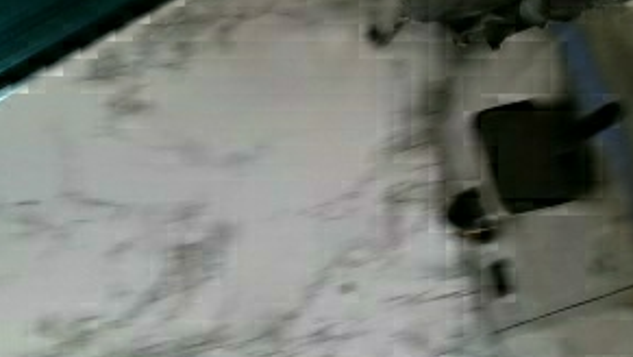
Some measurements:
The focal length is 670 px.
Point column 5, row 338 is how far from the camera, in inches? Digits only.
13.3
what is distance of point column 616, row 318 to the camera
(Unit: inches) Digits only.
8.6
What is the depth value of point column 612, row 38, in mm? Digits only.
210
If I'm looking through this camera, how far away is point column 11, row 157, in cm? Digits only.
36.8
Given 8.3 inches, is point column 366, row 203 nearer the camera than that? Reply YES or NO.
NO
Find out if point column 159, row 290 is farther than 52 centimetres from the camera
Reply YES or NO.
NO
